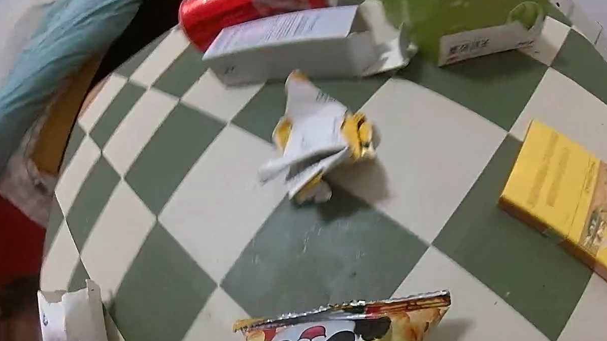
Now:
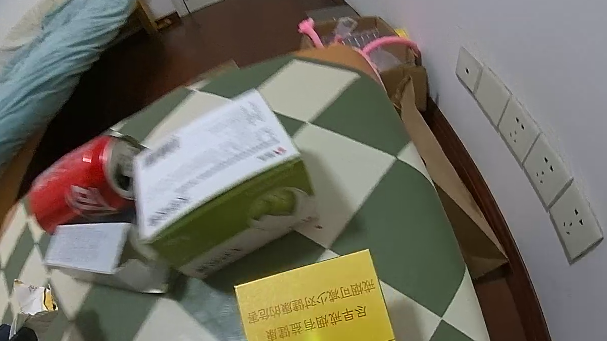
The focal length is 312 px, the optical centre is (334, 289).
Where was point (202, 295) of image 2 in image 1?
[448, 80]
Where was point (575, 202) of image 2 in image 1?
out of view
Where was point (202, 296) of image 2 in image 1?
[448, 81]
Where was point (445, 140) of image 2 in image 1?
hidden
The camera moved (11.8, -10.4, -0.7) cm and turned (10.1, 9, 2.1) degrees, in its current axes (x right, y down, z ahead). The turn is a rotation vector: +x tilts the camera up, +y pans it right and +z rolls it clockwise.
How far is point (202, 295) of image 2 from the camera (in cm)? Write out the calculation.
Match in image 1: (448, 80)
Lens distortion: too large to triangulate
Estimated depth ≈ 18.2 cm
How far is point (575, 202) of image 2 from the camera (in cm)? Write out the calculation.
Match in image 1: out of view, so can't triangulate
Estimated depth ≈ 32.6 cm
